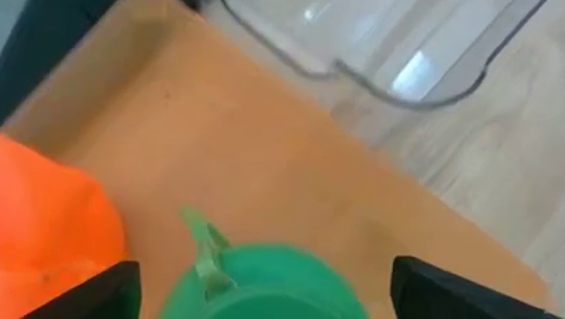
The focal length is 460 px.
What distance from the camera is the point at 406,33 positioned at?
0.313 m

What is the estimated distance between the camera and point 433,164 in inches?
11.45

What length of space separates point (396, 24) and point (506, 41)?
0.070 metres

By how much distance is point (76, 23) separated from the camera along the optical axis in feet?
2.290

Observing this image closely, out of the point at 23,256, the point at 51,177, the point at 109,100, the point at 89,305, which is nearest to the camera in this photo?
the point at 89,305

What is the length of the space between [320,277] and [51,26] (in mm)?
722

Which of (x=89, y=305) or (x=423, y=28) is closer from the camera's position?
(x=89, y=305)

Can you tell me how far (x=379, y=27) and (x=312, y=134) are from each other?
0.284ft

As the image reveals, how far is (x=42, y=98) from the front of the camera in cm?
21.5

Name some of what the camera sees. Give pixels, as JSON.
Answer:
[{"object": "clear plastic container", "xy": [402, 20]}]

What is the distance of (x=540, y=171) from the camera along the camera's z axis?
0.295m

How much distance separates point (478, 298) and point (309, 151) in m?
0.204

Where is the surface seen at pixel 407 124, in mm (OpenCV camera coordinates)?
(76, -21, 296)

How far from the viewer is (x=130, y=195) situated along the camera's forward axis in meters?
0.265

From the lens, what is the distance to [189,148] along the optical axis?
0.909 feet

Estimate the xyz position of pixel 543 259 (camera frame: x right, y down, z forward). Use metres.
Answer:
(0.150, 0.058, 0.281)

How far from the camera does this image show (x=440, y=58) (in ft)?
1.018

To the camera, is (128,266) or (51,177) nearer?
(128,266)
